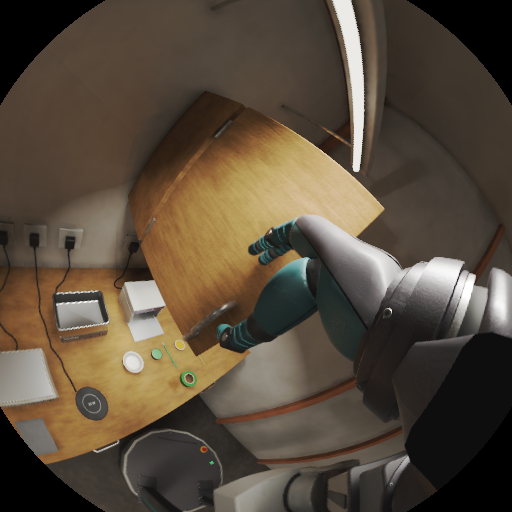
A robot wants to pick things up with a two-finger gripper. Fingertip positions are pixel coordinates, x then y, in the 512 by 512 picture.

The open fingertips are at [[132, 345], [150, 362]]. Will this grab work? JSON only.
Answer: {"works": false, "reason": "misses"}

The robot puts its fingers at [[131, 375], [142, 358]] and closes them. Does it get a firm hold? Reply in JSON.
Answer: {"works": true}

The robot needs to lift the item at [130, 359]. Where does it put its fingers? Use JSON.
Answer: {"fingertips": [[122, 353], [142, 372]]}

